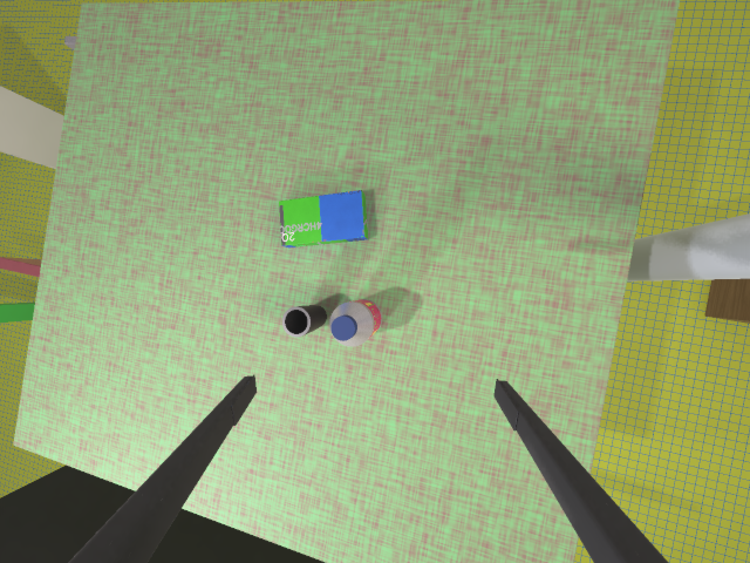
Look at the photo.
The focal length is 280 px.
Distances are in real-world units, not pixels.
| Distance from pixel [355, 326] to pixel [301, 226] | 20.3 cm |
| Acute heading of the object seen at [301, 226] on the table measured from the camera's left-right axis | 4° |
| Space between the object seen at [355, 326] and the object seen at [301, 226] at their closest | 9.6 cm |
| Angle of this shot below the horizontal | 80° |
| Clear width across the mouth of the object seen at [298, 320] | 3.5 cm |
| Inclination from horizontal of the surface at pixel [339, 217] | 0° |
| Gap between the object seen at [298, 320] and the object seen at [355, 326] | 3.1 cm |
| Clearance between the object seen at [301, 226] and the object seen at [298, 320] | 9.9 cm |
